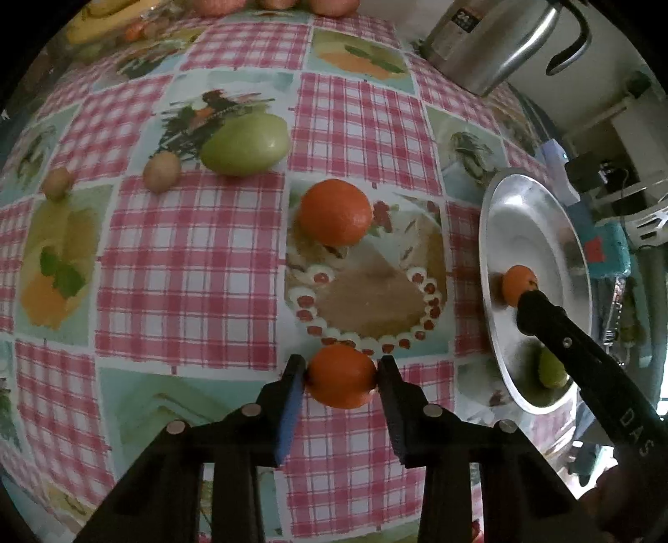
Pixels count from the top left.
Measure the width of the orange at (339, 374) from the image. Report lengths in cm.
The orange at (339, 374): about 3.3 centimetres.
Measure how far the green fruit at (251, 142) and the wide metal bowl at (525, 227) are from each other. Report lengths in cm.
Roughly 26.0 centimetres.
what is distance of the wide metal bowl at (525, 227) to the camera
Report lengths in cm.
I'd estimate 20.9 centimetres.
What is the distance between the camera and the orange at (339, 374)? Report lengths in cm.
The depth is 11.3 centimetres.
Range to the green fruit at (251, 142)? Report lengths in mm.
It's roughly 114 millimetres from the lens.
